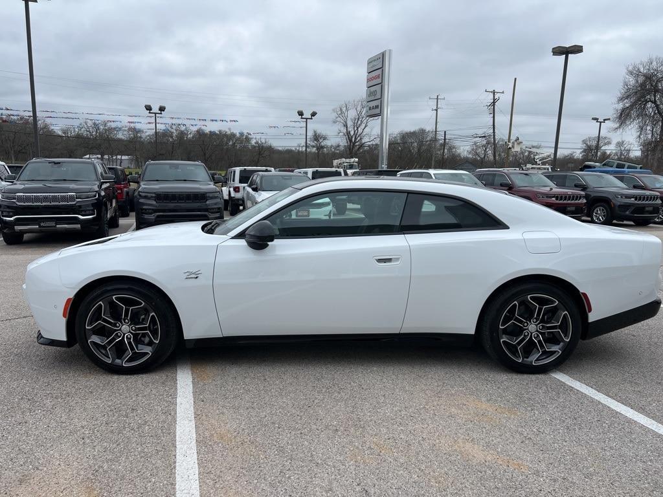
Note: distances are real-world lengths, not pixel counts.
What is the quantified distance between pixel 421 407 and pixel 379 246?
3.83ft

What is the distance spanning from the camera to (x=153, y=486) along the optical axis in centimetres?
233

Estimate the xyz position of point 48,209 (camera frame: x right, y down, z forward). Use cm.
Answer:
(-562, -77, 930)

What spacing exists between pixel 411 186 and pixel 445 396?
5.30 ft

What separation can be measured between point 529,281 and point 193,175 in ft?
31.5

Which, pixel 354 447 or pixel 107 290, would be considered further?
pixel 107 290

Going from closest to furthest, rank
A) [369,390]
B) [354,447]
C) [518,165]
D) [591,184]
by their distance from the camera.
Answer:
[354,447]
[369,390]
[591,184]
[518,165]

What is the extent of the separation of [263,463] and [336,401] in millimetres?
811

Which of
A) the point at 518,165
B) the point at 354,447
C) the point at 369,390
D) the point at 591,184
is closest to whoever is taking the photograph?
the point at 354,447

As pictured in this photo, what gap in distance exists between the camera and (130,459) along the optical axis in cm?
255

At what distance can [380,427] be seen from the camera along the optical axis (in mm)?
2895

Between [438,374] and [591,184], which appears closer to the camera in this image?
[438,374]

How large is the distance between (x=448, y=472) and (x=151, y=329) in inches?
91.3

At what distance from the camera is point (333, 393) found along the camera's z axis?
3.33 m

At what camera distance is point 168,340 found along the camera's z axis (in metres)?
3.54

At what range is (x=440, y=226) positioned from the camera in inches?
145

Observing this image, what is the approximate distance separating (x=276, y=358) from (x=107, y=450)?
153cm

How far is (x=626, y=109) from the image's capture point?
125 feet

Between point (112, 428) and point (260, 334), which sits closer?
point (112, 428)

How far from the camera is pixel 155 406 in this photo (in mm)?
3127

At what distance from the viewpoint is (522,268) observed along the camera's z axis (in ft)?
11.5

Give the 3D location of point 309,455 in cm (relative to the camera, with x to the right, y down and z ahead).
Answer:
(-12, 115, 260)

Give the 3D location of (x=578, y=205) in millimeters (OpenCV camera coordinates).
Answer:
(7588, -1323, 14375)
